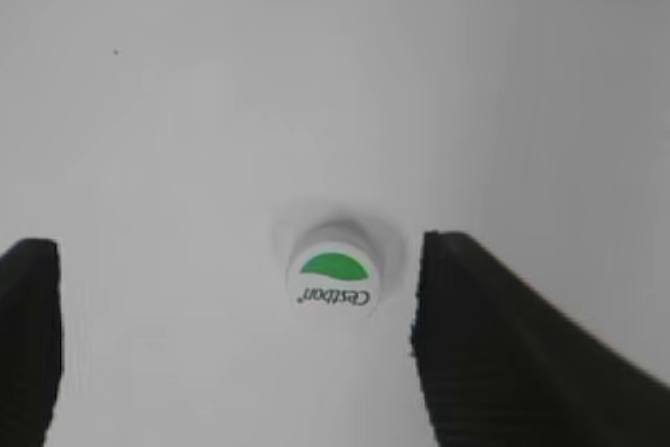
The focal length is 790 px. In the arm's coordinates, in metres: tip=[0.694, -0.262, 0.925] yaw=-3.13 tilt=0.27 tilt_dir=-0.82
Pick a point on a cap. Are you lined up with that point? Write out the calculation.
Cap: pixel (335, 270)
Spot straight below the gripper: (312, 113)
Gap right in the picture ≈ 0.008 m
Gap up in the picture ≈ -0.049 m
Picture right, in the arm's axes = (cos(yaw), sin(yaw)) = (cos(-3.13), sin(-3.13)) = (-1.000, -0.012)
Picture up, in the arm's axes = (-sin(yaw), cos(yaw)) = (0.012, -1.000)
Move = gap right · picture right + gap up · picture up = 0.008 · (-1.000, -0.012) + (-0.049) · (0.012, -1.000) = (-0.009, 0.049) m
Goal = tip + move = (0.694, -0.262) + (-0.009, 0.049) = (0.685, -0.213) m
Length of the move = √((-0.009)² + 0.049²) = 0.050 m
Lined up (within 0.02 m)? 0.050 ≥ 0.02, so no
